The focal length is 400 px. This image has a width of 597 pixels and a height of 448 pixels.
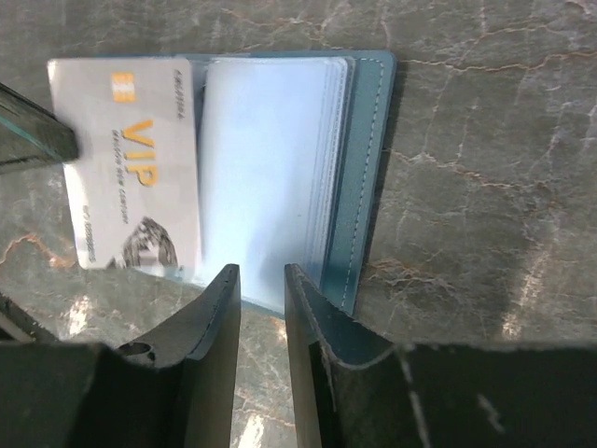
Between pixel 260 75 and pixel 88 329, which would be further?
pixel 88 329

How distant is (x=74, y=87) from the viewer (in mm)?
148

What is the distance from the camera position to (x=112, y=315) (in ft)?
0.69

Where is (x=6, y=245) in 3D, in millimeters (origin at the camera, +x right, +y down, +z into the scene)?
(-192, 14, 249)

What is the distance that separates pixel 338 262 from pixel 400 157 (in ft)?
0.14

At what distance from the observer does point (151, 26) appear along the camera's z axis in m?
0.19

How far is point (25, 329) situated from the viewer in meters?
0.25

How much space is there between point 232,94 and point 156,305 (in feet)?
0.36

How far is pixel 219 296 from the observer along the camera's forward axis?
10.6 cm

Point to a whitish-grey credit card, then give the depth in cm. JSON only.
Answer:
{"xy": [128, 159], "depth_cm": 15.9}

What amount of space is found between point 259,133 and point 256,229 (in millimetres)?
38

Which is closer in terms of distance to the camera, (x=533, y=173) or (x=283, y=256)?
(x=533, y=173)

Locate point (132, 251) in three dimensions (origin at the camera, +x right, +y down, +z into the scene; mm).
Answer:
(-72, 12, 170)

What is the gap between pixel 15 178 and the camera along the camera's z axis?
0.792 ft

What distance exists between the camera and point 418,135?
0.14 m

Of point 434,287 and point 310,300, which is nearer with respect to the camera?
point 310,300

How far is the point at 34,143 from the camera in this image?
0.14 metres

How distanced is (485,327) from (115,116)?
0.507 feet

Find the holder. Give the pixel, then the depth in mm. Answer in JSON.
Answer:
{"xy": [358, 169], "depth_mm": 147}
